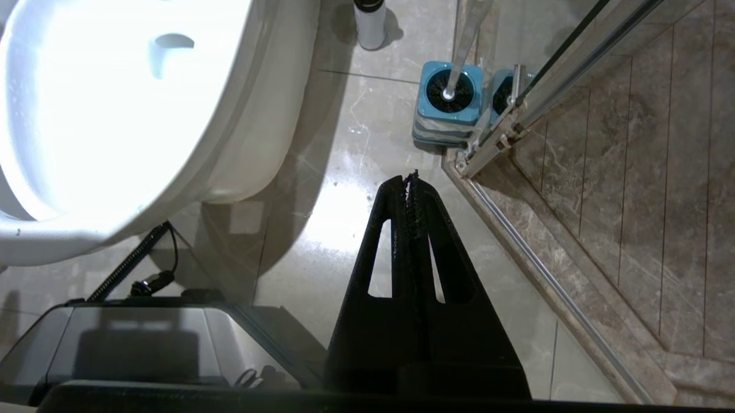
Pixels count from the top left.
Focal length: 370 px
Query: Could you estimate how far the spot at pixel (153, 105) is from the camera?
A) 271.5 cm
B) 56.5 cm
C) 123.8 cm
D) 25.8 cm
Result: B
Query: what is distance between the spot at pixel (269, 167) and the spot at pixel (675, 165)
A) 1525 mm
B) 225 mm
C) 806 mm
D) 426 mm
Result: C
